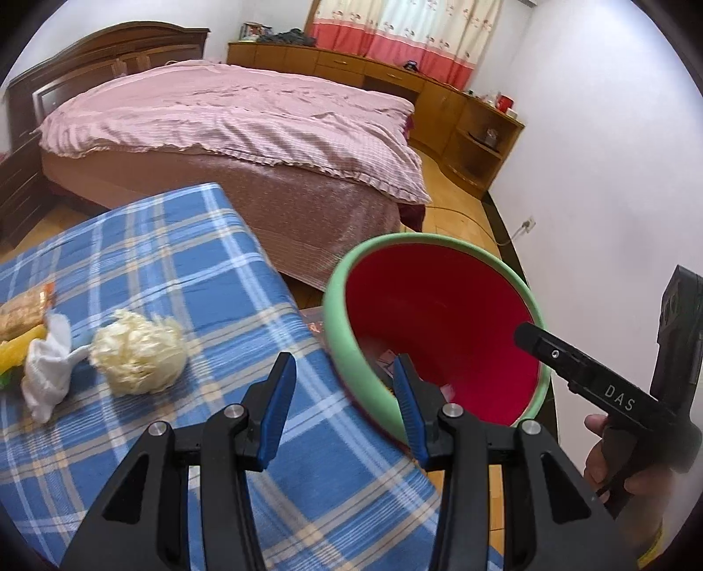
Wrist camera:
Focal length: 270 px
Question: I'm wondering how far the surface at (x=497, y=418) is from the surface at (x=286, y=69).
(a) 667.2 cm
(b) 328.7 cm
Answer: (b) 328.7 cm

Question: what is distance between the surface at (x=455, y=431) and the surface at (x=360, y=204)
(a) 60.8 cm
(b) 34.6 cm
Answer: (a) 60.8 cm

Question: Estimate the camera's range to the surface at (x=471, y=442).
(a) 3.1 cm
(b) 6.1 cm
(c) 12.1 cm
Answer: (b) 6.1 cm

